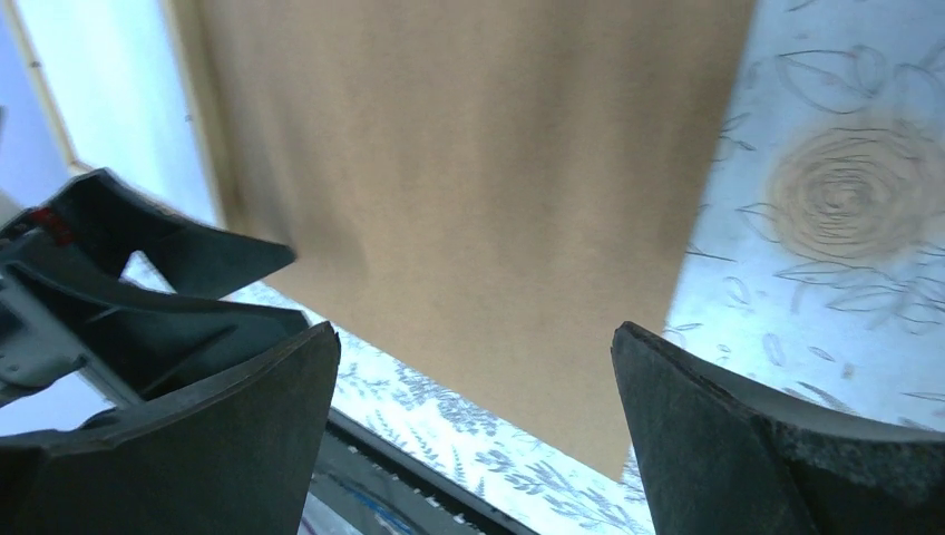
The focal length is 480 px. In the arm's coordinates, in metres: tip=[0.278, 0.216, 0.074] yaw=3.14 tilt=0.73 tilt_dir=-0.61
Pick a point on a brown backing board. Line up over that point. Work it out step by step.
Brown backing board: at (470, 139)
Going straight down, the gripper lands at: (576, 253)
Gap right in the image ≈ -0.053 m
Gap up in the image ≈ 0.040 m
Image right, in the arm's axes = (cos(yaw), sin(yaw)) = (cos(3.14), sin(3.14)) = (-1.000, 0.002)
Image up, in the arm's axes = (-sin(yaw), cos(yaw)) = (-0.002, -1.000)
Move = gap right · image right + gap up · image up = -0.053 · (-1.000, 0.002) + 0.040 · (-0.002, -1.000) = (0.053, -0.040) m
Target = tip + move = (0.278, 0.216) + (0.053, -0.040) = (0.331, 0.176) m
Distance to move = √(0.053² + (-0.040)²) = 0.066 m
Already lined up (within 0.02 m)? 0.066 ≥ 0.02, so no
